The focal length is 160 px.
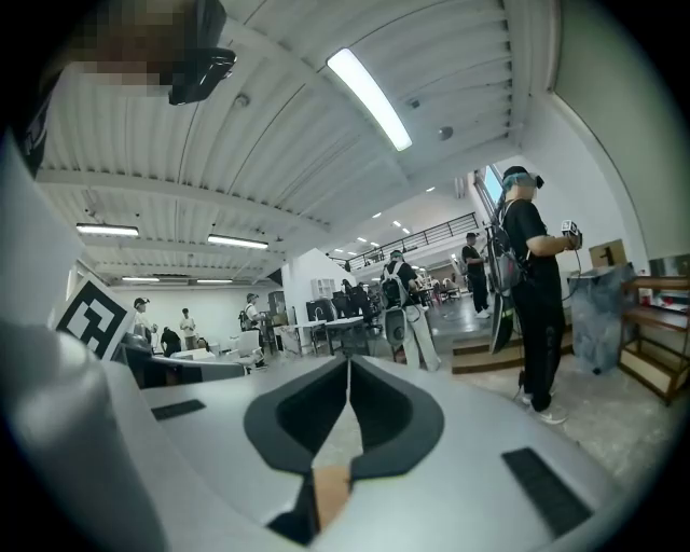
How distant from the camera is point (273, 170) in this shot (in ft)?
5.752

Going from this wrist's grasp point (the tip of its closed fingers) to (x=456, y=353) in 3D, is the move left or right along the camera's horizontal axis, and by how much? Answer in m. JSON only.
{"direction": "right", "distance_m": 1.406}

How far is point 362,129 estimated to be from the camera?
1.397m

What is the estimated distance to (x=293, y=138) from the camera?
4.569 ft

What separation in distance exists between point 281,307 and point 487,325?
552.3 centimetres

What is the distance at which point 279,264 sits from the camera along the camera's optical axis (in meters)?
4.552

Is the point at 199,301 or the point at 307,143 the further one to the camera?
the point at 199,301

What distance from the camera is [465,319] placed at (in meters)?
2.686

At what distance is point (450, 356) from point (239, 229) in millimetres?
4211

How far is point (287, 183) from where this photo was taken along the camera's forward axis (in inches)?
80.27

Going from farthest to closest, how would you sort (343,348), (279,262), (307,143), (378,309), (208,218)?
1. (279,262)
2. (378,309)
3. (343,348)
4. (208,218)
5. (307,143)

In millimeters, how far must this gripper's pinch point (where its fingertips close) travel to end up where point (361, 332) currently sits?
3215

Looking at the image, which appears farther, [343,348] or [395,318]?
[343,348]

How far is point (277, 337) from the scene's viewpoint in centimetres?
386.6

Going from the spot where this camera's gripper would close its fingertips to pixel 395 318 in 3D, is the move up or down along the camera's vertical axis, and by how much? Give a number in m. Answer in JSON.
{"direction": "down", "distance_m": 0.434}

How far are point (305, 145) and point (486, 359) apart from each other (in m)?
3.175

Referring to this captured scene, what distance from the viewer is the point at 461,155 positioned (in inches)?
72.93

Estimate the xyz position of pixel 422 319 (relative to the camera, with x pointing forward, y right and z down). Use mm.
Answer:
(1869, 888, 509)

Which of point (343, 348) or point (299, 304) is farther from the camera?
point (299, 304)

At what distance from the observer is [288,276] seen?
14.777ft

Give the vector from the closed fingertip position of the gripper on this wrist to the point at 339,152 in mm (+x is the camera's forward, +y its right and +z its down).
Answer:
(1608, -118, -1591)

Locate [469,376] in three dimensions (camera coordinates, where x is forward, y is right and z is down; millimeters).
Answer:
(1362, 1290, 1062)

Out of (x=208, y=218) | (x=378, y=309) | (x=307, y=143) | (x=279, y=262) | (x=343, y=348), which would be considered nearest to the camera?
(x=307, y=143)

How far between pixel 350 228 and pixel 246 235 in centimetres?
222.6

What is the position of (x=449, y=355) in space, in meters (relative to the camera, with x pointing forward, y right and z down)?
(2.018, 1.437, 1.115)

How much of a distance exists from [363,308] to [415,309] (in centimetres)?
179.5

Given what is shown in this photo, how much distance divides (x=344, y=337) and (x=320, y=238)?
7.434 ft
